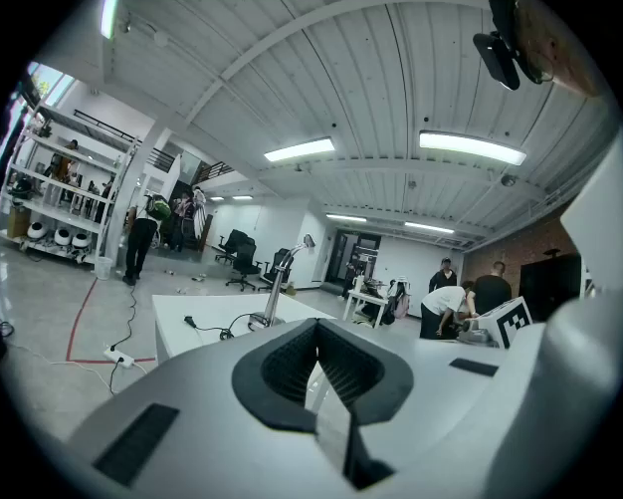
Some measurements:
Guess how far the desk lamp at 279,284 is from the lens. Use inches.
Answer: Approximately 22.3 inches.
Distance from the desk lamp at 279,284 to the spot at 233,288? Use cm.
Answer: It comes to 284.8 centimetres.
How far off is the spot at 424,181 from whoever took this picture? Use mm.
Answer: 2202 millimetres.
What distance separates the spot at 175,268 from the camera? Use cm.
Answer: Around 248.3 centimetres.
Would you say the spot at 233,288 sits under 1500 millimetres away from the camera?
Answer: No
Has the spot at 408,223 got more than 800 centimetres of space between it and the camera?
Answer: No
